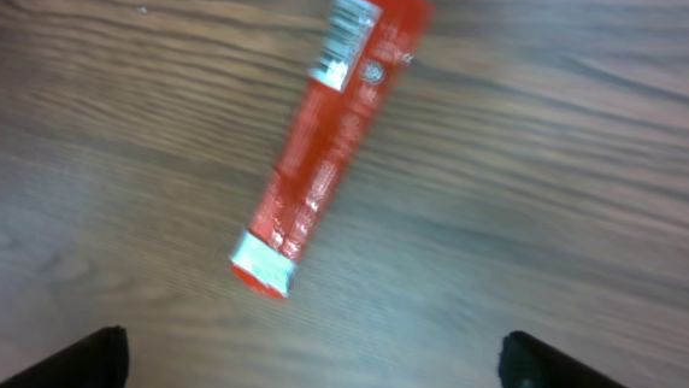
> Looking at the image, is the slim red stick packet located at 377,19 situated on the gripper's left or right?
Right
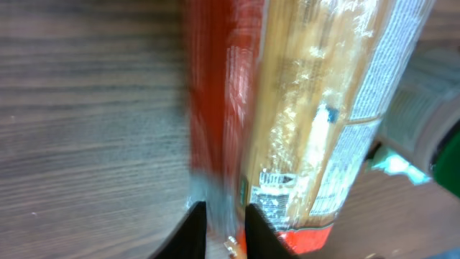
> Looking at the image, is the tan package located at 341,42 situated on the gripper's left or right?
Right
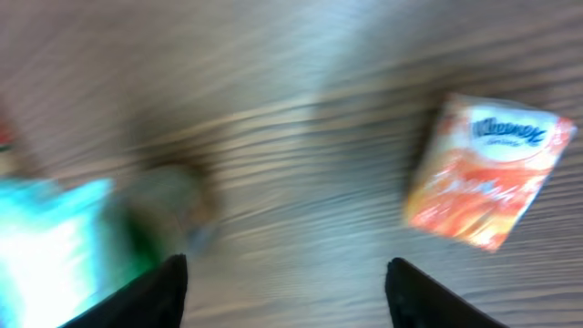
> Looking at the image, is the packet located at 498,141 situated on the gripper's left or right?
Right
